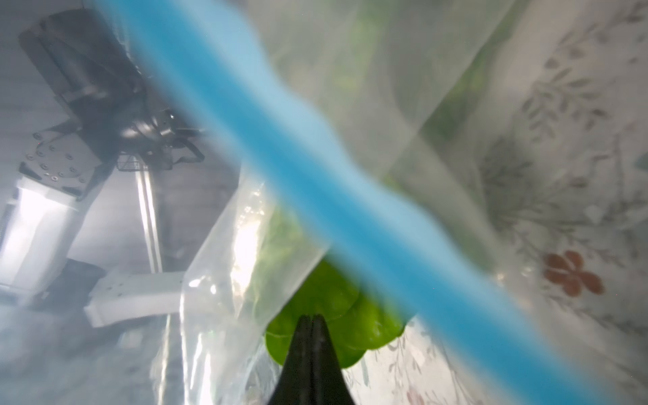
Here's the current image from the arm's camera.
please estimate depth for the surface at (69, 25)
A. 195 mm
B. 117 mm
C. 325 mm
A
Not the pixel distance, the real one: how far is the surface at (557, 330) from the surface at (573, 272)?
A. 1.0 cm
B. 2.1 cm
B
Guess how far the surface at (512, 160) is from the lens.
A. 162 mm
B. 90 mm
B
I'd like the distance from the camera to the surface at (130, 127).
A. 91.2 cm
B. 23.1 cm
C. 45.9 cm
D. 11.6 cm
B
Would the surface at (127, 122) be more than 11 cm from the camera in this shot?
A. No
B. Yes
B
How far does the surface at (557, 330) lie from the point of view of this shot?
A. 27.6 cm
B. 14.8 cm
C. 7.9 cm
C
